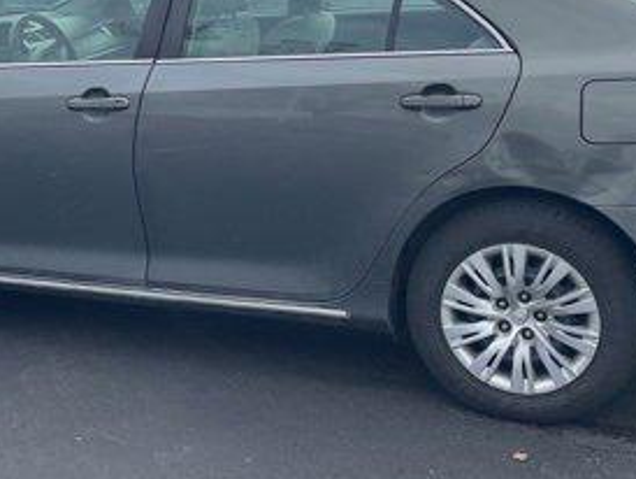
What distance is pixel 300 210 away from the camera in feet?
12.8

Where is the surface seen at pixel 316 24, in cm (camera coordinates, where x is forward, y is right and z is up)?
(394, 0, 75)

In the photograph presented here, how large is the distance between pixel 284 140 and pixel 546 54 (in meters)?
0.90

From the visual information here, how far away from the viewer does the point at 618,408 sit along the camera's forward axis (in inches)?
159

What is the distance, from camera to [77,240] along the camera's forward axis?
4223 millimetres

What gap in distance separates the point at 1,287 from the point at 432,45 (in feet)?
6.34

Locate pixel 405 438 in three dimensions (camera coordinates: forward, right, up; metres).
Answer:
(3.81, 0.28, -0.63)

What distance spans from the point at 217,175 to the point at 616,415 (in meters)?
1.56

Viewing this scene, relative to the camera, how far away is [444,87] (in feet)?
12.1

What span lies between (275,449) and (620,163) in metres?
1.40

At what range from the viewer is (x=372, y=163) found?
12.4 feet

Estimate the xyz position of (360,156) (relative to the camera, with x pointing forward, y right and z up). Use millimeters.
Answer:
(3782, 140, 272)

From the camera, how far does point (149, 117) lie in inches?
157

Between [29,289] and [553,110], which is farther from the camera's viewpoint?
[29,289]

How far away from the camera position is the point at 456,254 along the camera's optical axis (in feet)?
12.5

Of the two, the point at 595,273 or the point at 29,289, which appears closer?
the point at 595,273

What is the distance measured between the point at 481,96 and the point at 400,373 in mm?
1155

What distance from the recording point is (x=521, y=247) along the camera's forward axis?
3.74 metres

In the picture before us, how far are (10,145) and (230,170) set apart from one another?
0.88 metres

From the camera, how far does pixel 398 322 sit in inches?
161
